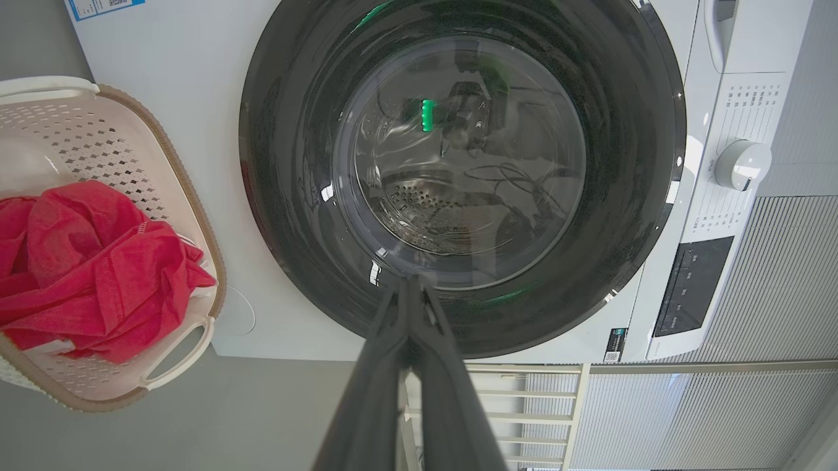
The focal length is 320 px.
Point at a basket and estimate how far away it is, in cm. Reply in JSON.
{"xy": [76, 116], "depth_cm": 29.8}
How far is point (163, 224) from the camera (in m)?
0.32
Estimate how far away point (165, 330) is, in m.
0.32
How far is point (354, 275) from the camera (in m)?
0.41
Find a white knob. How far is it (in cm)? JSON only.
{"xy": [743, 164], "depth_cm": 31.2}
